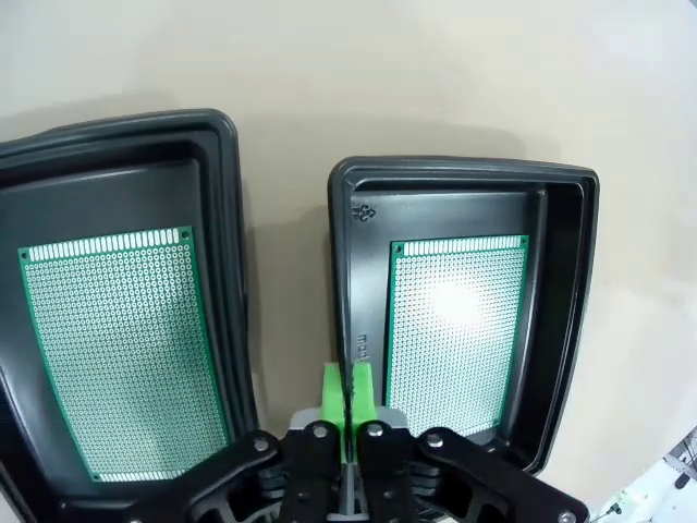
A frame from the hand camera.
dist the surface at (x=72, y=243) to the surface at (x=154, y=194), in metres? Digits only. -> 0.040
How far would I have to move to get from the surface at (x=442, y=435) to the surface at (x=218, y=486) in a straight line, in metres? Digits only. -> 0.062
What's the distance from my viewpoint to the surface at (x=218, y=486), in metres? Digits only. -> 0.082
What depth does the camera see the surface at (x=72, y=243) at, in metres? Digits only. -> 0.127
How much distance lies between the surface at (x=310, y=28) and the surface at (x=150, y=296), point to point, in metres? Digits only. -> 0.127
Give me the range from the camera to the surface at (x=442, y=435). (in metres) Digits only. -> 0.101
